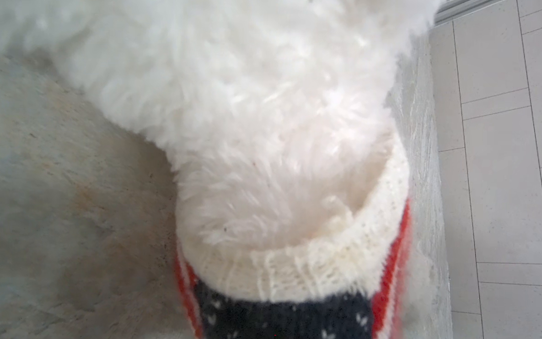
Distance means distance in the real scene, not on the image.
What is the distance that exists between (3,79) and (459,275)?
0.785 m

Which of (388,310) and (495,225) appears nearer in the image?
(388,310)

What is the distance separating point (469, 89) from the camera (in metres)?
0.707

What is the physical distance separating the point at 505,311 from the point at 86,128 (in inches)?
30.61

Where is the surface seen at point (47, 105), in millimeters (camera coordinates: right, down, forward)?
(-76, -20, 107)

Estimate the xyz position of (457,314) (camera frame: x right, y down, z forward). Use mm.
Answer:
(408, 296, 642)

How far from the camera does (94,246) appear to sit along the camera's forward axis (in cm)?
11.3

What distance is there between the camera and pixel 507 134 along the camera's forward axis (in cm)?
64.6

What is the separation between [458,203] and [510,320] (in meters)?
0.235

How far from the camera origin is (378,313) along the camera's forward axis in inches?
3.23

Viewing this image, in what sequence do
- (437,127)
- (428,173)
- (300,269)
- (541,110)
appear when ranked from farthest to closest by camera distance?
(437,127)
(541,110)
(428,173)
(300,269)

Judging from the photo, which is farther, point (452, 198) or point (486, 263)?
point (452, 198)

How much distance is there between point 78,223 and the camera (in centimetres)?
11.0

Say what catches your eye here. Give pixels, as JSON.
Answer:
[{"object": "white fur", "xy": [257, 87]}, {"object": "cream ribbed band", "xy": [309, 272]}]

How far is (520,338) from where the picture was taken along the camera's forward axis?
0.570 metres

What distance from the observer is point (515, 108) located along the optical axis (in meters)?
0.646

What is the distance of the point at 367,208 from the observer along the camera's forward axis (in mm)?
82

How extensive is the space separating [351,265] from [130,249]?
89 mm
